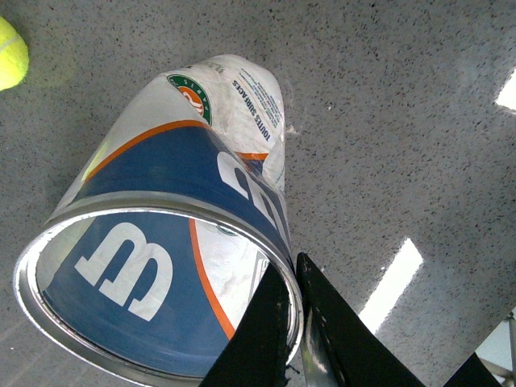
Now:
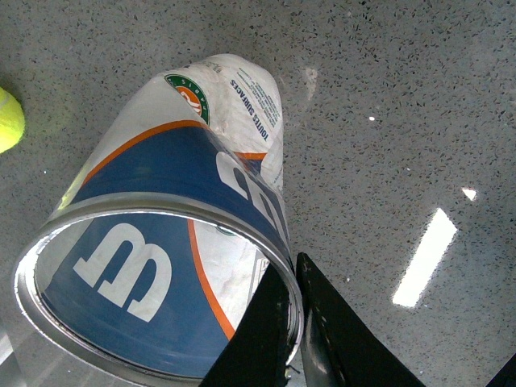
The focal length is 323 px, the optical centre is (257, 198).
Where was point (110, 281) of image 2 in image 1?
moved
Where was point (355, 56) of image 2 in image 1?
[359, 52]
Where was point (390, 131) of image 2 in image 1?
[381, 126]
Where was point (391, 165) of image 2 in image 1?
[377, 159]
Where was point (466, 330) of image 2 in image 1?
[425, 332]
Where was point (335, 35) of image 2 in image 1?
[345, 30]
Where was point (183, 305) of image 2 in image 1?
moved
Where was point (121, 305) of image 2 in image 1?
moved
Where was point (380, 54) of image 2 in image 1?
[381, 54]
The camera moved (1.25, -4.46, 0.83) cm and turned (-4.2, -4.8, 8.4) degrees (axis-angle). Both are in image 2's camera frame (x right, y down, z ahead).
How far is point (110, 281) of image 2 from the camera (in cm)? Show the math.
Match in image 1: it moved, so can't triangulate
Estimated depth ≈ 10.7 cm
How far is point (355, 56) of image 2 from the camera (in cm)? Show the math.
Match in image 1: (359, 52)
Lens distortion: small
Without the rotation = (359, 52) rotated by (4.2, 4.8, -8.4) degrees = (368, 1)
Parallax in y = 1 - 56 = -55 px
Pixels from centre = 1 - 198 = -197 px
Depth = (focal length × move down - pixels from centre × move ahead) / parallax = (323 × (-4.46) - (-197) × 0.83) / (-55) = (-1440.58 - (-163.51)) / (-55) = -1277.07 / (-55) = 23.2 cm
